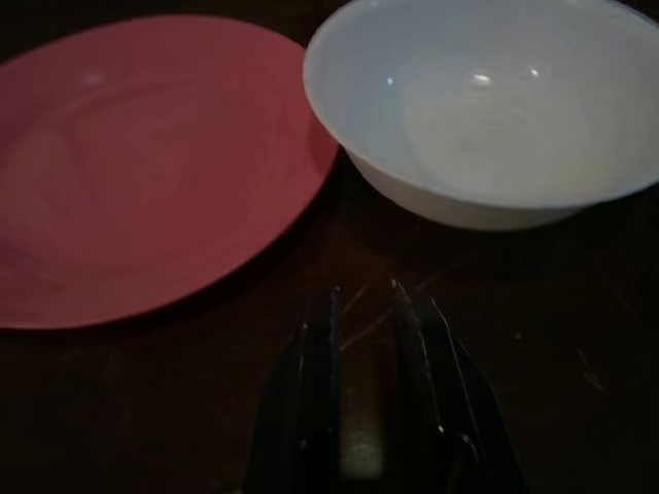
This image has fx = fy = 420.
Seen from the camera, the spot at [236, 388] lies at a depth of 0.14 metres.
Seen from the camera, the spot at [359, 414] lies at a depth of 0.13 metres.
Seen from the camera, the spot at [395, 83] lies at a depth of 0.21 metres.
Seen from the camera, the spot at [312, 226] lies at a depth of 0.18 metres.
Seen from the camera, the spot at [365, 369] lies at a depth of 0.14 metres.
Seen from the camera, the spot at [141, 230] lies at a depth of 0.18 metres.
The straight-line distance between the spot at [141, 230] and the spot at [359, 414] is 0.12 metres.
